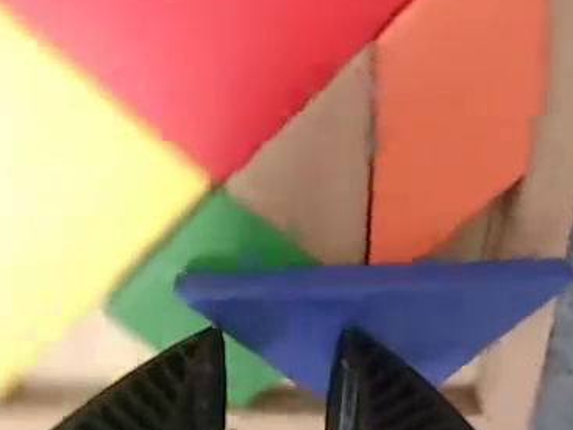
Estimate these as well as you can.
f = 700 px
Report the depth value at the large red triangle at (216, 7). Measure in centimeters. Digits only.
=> 11.3
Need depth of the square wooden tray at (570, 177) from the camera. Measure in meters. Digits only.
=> 0.122
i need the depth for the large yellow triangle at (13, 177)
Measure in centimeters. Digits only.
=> 12.7
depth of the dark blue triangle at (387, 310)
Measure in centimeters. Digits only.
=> 12.9
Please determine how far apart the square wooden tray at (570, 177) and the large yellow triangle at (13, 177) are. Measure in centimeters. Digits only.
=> 9.8
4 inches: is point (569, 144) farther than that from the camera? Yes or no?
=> Yes
